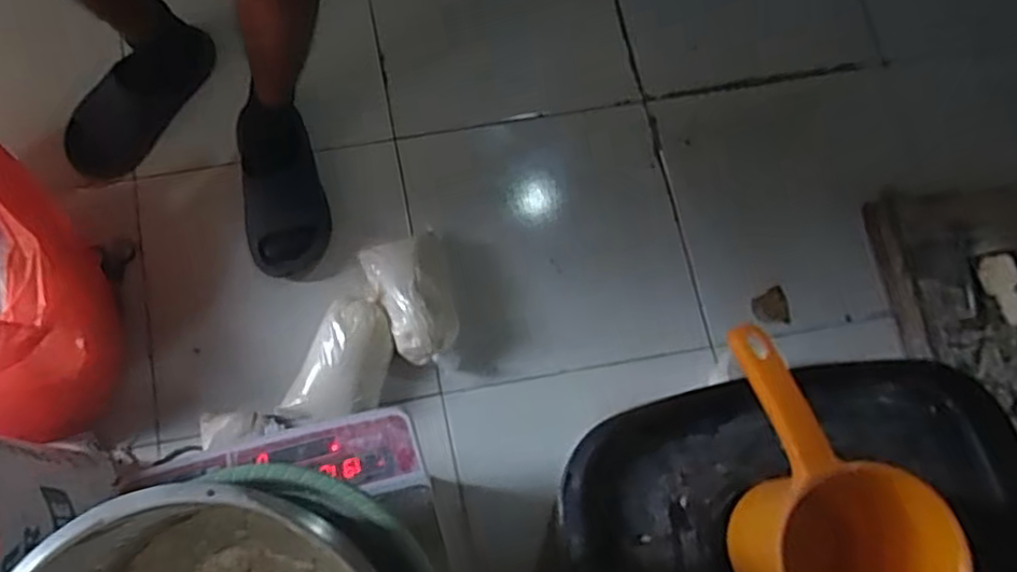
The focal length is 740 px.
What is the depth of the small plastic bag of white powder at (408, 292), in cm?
105.6
